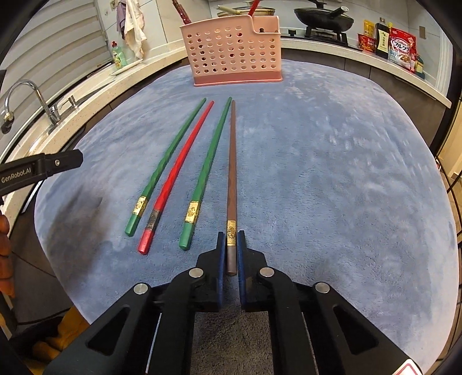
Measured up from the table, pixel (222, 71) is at 27 mm.
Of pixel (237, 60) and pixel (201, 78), pixel (201, 78) is lower.
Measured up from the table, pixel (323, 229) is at 0 mm.
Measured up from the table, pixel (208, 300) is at 45 mm.
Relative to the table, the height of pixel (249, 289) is 39 mm.
